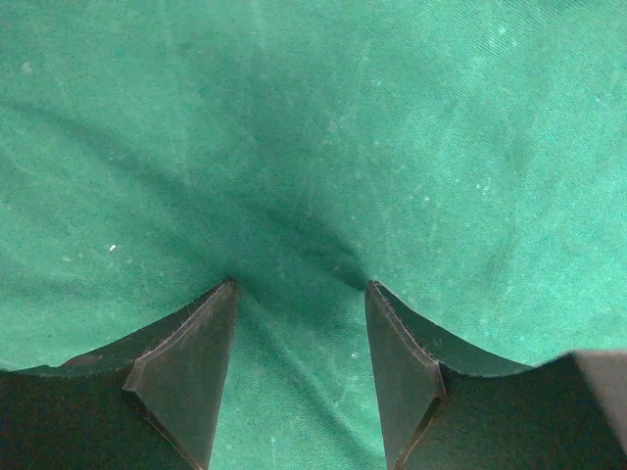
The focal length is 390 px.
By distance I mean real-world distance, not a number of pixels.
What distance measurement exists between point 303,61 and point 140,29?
0.166 ft

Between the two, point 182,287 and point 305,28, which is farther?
point 182,287

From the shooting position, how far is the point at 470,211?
0.147 metres

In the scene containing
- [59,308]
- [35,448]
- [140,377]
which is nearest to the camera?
[35,448]

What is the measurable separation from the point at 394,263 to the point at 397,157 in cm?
4.2

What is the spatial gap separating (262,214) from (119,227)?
51mm

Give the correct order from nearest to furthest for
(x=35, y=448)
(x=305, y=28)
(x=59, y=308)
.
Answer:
1. (x=35, y=448)
2. (x=305, y=28)
3. (x=59, y=308)

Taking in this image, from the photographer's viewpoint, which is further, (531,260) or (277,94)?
(531,260)

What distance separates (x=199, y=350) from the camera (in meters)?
0.103

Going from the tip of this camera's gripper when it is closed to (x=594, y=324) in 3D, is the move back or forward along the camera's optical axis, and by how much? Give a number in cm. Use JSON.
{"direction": "forward", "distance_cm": 2.3}

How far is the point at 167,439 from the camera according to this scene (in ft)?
0.269

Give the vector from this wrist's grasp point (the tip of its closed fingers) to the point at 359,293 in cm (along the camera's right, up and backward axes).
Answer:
(2.4, -0.3, -0.5)

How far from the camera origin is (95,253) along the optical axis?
13.9 centimetres

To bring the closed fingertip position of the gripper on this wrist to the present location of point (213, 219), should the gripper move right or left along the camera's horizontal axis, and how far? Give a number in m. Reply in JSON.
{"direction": "left", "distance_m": 0.031}

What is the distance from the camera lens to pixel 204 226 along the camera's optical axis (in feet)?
0.456

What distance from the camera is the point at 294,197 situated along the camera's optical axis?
0.139 meters

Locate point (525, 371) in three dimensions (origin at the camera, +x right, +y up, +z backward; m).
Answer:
(0.022, -0.014, -0.041)

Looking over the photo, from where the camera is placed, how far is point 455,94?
13.2 centimetres

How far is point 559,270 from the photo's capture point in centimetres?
16.0

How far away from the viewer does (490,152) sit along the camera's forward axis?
5.52 inches

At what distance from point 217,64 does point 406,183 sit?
0.076 m

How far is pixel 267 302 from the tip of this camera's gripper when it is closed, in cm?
1.4

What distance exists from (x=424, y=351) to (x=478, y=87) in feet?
0.321

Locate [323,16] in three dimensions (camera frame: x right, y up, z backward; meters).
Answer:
(0.002, 0.070, -0.120)

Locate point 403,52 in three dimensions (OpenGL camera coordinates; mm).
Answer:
(28, 62, -126)

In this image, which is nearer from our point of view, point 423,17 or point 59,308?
point 423,17
